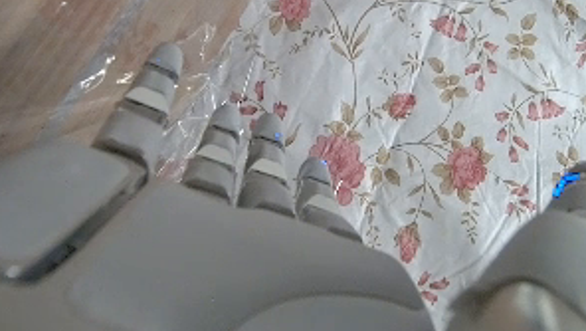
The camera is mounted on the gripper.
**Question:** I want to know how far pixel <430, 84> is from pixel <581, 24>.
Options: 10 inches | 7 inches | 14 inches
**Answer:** 10 inches

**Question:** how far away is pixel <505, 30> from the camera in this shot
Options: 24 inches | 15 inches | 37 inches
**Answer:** 24 inches

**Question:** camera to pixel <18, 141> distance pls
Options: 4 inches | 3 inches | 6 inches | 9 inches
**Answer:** 9 inches

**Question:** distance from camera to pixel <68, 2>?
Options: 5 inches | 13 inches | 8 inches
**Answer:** 8 inches

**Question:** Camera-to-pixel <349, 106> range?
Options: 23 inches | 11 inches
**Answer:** 23 inches

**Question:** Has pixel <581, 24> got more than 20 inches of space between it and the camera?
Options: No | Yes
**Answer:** Yes

